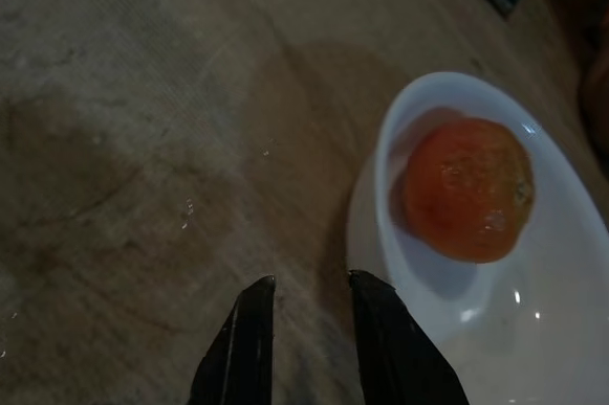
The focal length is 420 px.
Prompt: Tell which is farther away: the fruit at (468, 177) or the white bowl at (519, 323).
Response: the white bowl

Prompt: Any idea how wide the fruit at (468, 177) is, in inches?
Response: about 2.1 inches

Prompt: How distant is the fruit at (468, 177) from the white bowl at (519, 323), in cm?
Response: about 9.6 centimeters

